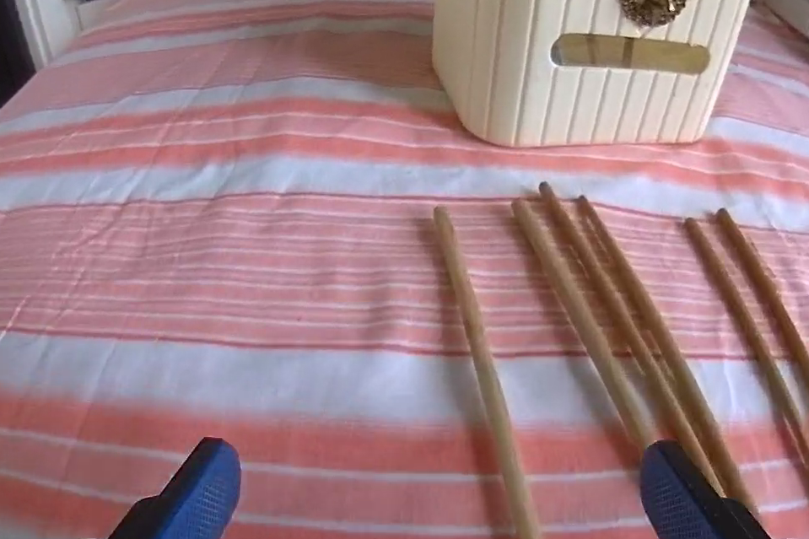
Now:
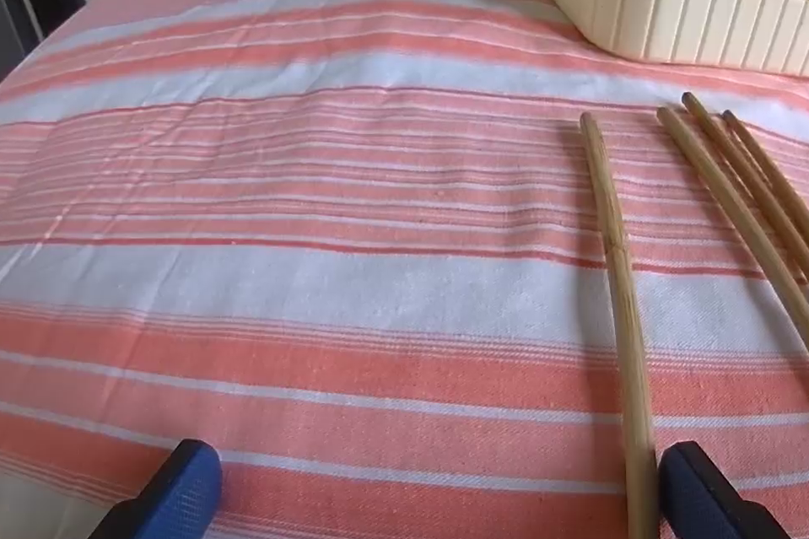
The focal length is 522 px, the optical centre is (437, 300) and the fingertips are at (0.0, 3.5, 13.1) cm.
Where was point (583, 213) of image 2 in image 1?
[431, 307]
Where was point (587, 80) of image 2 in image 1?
[457, 173]
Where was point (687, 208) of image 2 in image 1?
[523, 296]
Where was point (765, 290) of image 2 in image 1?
[586, 366]
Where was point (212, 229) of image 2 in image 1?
[139, 326]
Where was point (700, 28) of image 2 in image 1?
[568, 113]
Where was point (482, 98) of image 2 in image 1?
[358, 200]
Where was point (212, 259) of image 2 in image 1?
[140, 351]
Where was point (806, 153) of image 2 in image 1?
[662, 226]
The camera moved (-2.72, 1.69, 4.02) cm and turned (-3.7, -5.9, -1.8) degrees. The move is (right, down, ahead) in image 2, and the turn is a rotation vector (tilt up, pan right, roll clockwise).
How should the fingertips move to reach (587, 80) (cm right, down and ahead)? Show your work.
Match in image 1: (457, 173)
Lens distortion: too large to triangulate
Estimated depth ≈ 19.9 cm
Right of the camera ≈ 6.3 cm
Down from the camera ≈ -9.2 cm
Offset = (right, down, depth) - fingertips = (6.3, -9.2, 19.9) - (0.0, 3.5, 13.1) = (6.3, -12.7, 6.8) cm
Between the fingers? no
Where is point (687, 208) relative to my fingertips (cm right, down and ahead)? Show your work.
Match in image 1: (523, 296)
Lens distortion: too large to triangulate
Estimated depth ≈ 15.5 cm
Right of the camera ≈ 8.2 cm
Down from the camera ≈ -3.0 cm
Offset = (right, down, depth) - fingertips = (8.2, -3.0, 15.5) - (0.0, 3.5, 13.1) = (8.2, -6.5, 2.4) cm
Between the fingers? no
